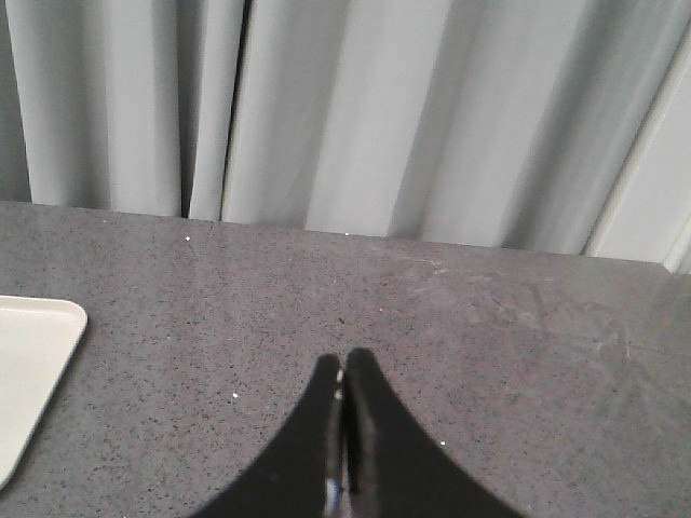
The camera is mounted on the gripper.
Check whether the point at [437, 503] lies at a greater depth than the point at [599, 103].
Nope.
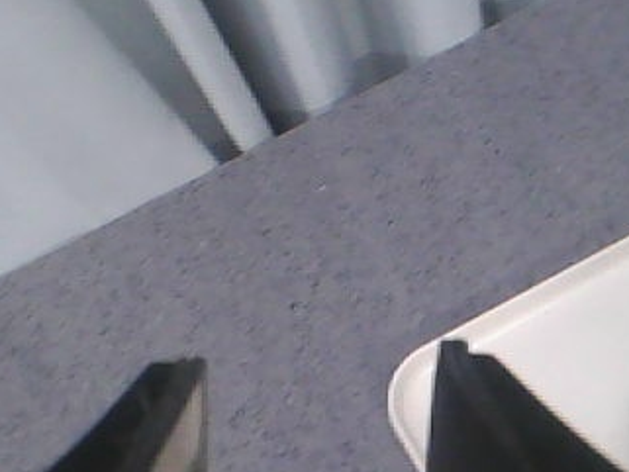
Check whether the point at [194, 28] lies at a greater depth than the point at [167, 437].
Yep.
